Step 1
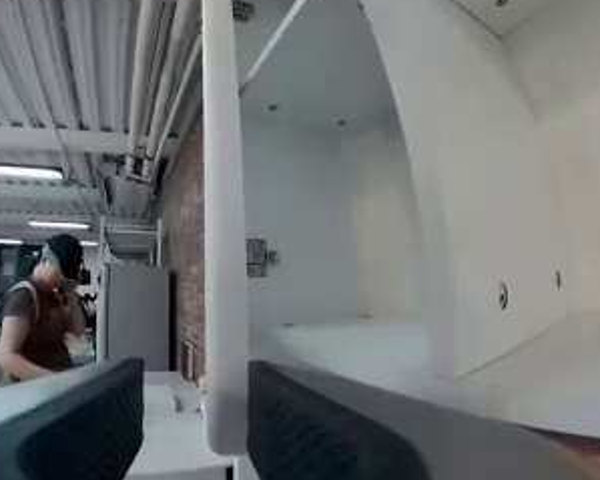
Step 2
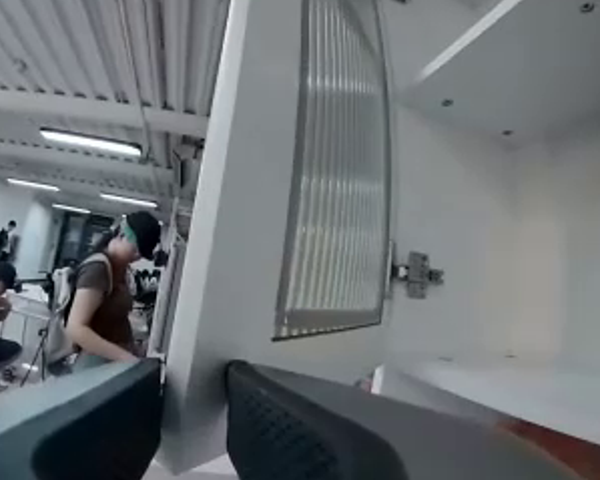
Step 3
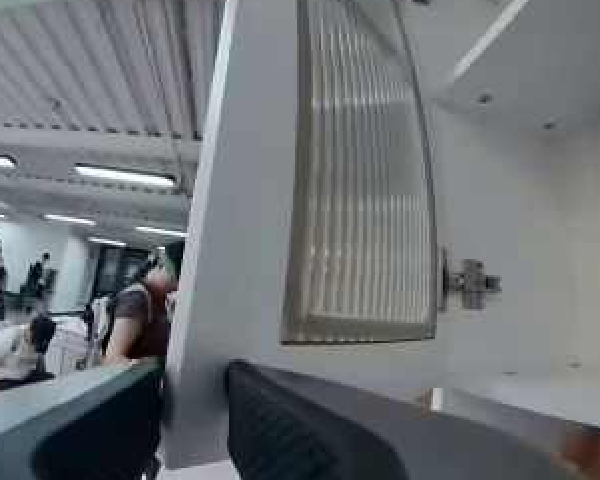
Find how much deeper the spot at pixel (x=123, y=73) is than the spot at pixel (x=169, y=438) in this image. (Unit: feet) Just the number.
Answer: 6.1
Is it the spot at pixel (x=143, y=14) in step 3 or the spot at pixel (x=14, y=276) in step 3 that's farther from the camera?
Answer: spot at pixel (x=14, y=276) in step 3
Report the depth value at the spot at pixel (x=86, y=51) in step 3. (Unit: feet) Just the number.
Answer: 5.5
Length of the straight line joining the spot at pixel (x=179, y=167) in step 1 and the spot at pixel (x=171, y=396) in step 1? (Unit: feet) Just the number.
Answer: 6.3
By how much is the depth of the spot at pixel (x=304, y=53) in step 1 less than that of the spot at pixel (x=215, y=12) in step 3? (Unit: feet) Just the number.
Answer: 4.1
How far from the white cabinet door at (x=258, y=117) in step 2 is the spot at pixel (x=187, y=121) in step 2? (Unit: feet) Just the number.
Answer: 10.8
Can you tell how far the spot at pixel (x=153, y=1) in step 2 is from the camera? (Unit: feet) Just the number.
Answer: 4.8
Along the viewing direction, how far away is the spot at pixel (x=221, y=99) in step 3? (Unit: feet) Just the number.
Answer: 0.4
